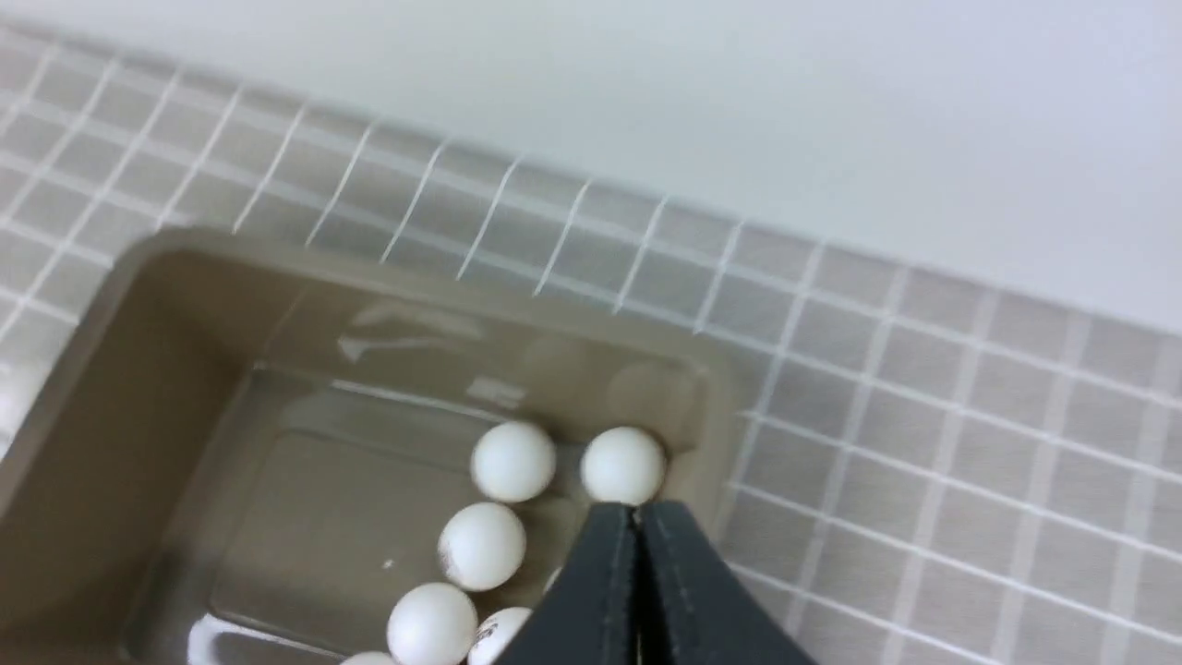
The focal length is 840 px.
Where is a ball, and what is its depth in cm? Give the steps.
Position in the image: (432, 617)
Endpoints: (388, 623), (476, 623)
Apparent span = 476 − 388 = 88 px
True span ≈ 3.9 cm
Depth = focal length × true span / apparent span = 840 × 3.9 / 88 = 37.2 cm
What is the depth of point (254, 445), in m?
0.450
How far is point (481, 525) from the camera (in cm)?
38.7
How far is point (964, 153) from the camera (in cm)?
36.8
